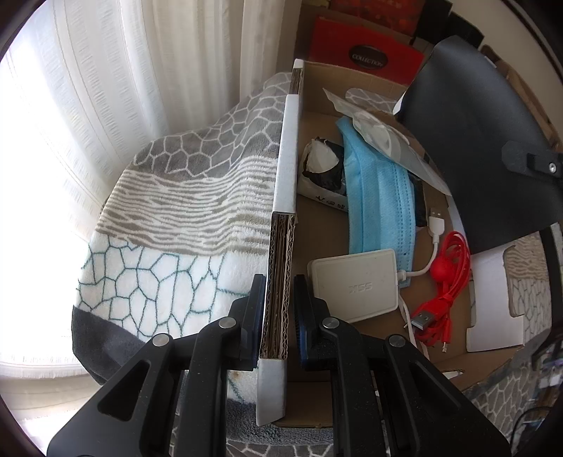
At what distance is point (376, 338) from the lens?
0.232 ft

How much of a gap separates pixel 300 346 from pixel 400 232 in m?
0.099

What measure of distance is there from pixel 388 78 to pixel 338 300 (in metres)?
0.668

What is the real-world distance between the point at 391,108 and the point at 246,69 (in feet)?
0.681

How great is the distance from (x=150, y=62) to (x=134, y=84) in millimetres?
48

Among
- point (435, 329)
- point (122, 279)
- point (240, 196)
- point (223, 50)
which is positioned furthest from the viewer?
point (223, 50)

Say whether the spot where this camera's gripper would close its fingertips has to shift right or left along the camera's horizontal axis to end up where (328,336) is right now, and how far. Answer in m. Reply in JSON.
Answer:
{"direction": "right", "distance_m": 0.019}

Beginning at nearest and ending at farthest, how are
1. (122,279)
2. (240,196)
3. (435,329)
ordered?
(435,329) < (240,196) < (122,279)

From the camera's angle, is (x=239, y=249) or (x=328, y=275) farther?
(x=239, y=249)

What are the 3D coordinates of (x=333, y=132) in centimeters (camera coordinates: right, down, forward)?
(5.4, -9.6, 20.0)

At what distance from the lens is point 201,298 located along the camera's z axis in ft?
0.586

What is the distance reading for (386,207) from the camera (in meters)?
0.128

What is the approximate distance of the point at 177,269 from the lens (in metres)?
0.191

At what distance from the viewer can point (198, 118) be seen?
1.027 feet

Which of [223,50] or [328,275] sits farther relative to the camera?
[223,50]

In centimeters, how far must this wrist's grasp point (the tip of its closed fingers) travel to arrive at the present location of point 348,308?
4.4

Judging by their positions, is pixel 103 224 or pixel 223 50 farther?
pixel 223 50

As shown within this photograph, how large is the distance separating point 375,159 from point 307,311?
0.347 ft

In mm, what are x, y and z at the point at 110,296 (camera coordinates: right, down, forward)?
(-186, 75, 177)

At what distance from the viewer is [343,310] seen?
112 mm

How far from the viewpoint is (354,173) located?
129mm

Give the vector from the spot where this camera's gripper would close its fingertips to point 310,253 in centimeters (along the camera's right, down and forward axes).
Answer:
(2.1, -1.8, 1.2)

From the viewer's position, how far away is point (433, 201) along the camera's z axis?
0.557ft

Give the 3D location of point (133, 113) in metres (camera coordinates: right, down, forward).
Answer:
(-0.190, -0.150, 0.206)

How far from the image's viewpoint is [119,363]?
5.59 inches

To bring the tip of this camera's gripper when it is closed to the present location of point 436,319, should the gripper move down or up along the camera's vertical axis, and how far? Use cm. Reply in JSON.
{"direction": "down", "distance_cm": 2.2}

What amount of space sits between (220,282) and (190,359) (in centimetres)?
7.4
